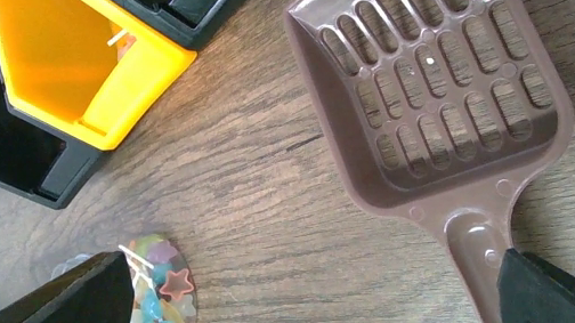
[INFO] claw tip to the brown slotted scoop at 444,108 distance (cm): 10.0
